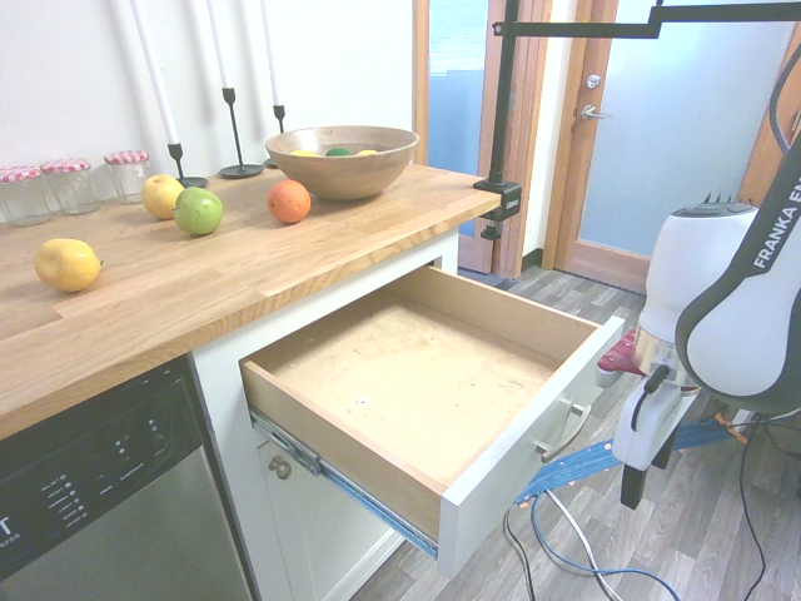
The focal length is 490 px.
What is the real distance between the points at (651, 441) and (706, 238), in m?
0.196
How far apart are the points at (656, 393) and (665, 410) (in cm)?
1.9
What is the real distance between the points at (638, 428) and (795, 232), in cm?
22.8
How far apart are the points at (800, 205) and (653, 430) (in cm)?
23.6
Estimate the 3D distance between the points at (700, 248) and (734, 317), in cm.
10.3
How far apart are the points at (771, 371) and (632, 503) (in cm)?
28.7
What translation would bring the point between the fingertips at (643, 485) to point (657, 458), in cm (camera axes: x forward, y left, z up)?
2.0, -2.8, 2.6
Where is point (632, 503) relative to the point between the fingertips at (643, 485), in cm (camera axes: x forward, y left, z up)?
-3.7, 3.1, -0.8
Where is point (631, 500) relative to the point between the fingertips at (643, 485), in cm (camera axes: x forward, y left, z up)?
-3.9, 3.4, -0.3
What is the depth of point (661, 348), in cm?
49.0
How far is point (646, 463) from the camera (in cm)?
48.0
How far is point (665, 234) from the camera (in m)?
0.470
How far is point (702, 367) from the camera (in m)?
0.386
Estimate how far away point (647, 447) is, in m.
0.474
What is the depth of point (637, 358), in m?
0.522
